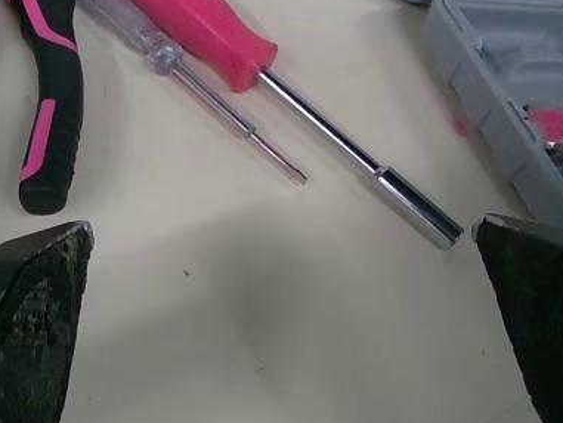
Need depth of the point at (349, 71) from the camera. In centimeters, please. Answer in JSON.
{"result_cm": 23.5}
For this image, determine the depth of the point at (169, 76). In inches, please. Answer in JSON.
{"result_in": 7.9}
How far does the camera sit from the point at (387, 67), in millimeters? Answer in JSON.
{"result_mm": 245}
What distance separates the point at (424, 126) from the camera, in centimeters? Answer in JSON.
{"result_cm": 23.0}
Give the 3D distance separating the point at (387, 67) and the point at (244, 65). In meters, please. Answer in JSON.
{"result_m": 0.074}
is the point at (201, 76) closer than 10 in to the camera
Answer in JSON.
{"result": true}
